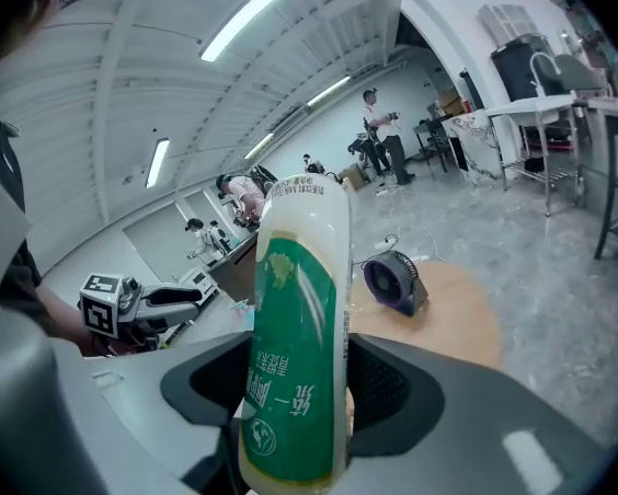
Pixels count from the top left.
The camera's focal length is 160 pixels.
(1) Which of these is closer to the viewer: the spot at pixel (x=276, y=364) or the spot at pixel (x=415, y=213)?
Solution: The spot at pixel (x=276, y=364)
(2) For this image, determine the depth of the spot at pixel (x=151, y=200).
Solution: Around 2.87 metres
(3) Is the spot at pixel (x=292, y=147) further back in the scene than the spot at pixel (x=370, y=122)?
Solution: Yes
(4) Which of the two, the spot at pixel (x=152, y=253) or the spot at pixel (x=308, y=147), is further from the camera?
Solution: The spot at pixel (x=308, y=147)
(5) I'm wondering how far the spot at pixel (x=308, y=147) is from the spot at pixel (x=152, y=253).
Solution: Around 5.10 metres
